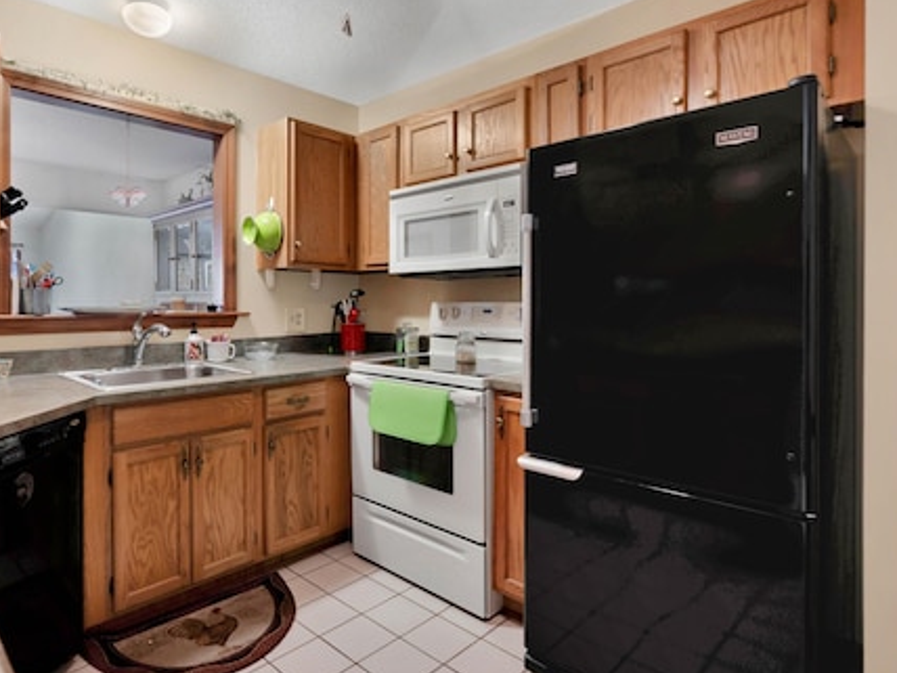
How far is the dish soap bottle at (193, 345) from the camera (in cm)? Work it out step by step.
Edges: (194, 323), (194, 362)
Real span ≈ 19.3 cm
Span in pixels = 362 − 323 = 39 px
Focal length ≈ 550 px
Depth = focal length × real span ÷ span in pixels = 550 × 19.3 ÷ 39 = 272.2 cm
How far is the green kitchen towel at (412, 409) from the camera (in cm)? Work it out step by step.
Edges: (368, 408), (455, 422)
Real span ≈ 35.5 cm
Span in pixels = √((455 − 368)² + (422 − 408)²) = 88 px
Depth = focal length × real span ÷ span in pixels = 550 × 35.5 ÷ 88 = 221.9 cm
